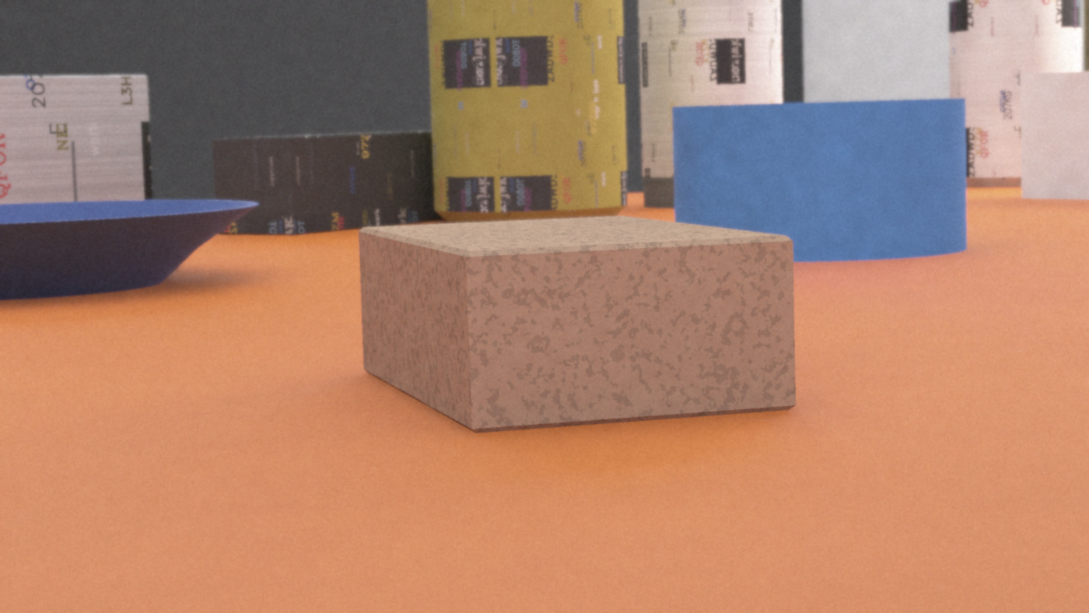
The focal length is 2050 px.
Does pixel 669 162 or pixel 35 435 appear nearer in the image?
pixel 35 435

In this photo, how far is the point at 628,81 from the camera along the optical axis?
2.154m

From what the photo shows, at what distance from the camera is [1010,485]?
25.1 centimetres

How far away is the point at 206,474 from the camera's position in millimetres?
276

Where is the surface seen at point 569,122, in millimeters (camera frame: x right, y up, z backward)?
(10, 78, -870)

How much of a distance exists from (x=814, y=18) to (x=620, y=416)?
9.599ft

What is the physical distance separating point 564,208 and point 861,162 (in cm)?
27.0

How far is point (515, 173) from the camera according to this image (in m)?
0.869

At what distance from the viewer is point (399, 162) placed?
90.3 centimetres

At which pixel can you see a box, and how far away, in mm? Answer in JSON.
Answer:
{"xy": [327, 181], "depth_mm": 862}

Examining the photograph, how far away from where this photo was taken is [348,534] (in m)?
0.233

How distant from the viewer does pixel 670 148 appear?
980mm

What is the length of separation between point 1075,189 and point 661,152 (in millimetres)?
195

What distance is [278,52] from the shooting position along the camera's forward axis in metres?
2.151

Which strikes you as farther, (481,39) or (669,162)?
(669,162)

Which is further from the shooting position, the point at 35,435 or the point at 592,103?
the point at 592,103

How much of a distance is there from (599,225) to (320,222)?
510 mm

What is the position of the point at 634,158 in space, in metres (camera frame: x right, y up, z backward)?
(0.095, 0.156, -2.162)
